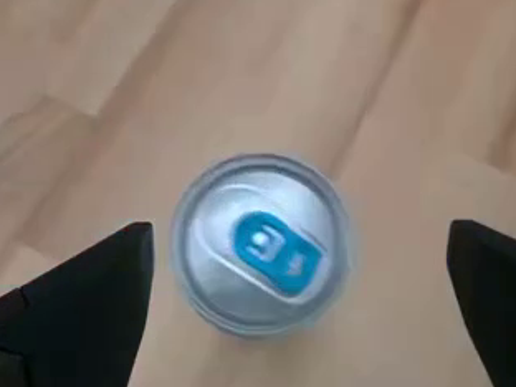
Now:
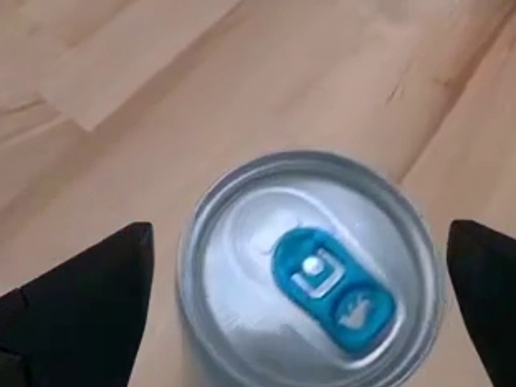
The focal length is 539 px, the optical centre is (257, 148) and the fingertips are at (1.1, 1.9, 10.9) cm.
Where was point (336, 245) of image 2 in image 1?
[276, 220]
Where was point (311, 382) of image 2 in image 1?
[267, 317]
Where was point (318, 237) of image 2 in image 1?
[262, 217]
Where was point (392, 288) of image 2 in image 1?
[319, 244]
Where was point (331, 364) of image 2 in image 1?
[280, 302]
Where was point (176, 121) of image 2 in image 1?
[166, 88]
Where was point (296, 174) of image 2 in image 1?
[244, 172]
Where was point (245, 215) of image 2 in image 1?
[211, 208]
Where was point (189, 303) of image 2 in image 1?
[181, 273]
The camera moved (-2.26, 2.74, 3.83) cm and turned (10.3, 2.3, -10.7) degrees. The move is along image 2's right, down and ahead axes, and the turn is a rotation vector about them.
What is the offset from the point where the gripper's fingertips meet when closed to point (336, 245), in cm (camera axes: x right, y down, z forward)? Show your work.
In image 1: (276, 220)
Lens distortion: small
With the camera's turn undone = (276, 220) rotated by (-10.3, -2.3, 10.7) degrees = (231, 322)
Parallax in x = 231 - 336 = -105 px
Pixels from centre = 231 - 257 = -26 px
Depth = (focal length * move right - pixels from centre * move ahead) / parallax = (539 * (-2.26) - (-26) * 3.83) / (-105) = (-1218.14 - (-99.58)) / (-105) = -1118.56 / (-105) = 10.7 cm
Right of the camera = (x - centre x) * depth / focal length = (336 - 257) * 10.7 / 539 = 1.6 cm
Down from the camera = (y - centre y) * depth / focal length = (245 - 148) * 10.7 / 539 = 1.9 cm
From the fingertips = (right, down, depth) - fingertips = (1.6, 1.9, 10.7) - (1.1, 1.9, 10.9) = (0.5, 0.0, -0.2) cm
Between the fingers? yes
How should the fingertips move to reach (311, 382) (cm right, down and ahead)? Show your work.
In image 1: (267, 317)
Lens distortion: small
With the camera's turn undone = (267, 317) rotated by (-10.3, -2.3, 10.7) degrees = (202, 428)
Parallax in x = 202 - 311 = -109 px
Pixels from centre = 202 - 257 = -55 px
Depth = (focal length * move right - pixels from centre * move ahead) / parallax = (539 * (-2.26) - (-55) * 3.83) / (-109) = (-1218.14 - (-210.65)) / (-109) = -1007.49 / (-109) = 9.2 cm
Right of the camera = (x - centre x) * depth / focal length = (311 - 257) * 9.2 / 539 = 0.9 cm
Down from the camera = (y - centre y) * depth / focal length = (382 - 148) * 9.2 / 539 = 4.0 cm
From the fingertips = (right, down, depth) - fingertips = (0.9, 4.0, 9.2) - (1.1, 1.9, 10.9) = (-0.2, 2.1, -1.7) cm
Between the fingers? maybe
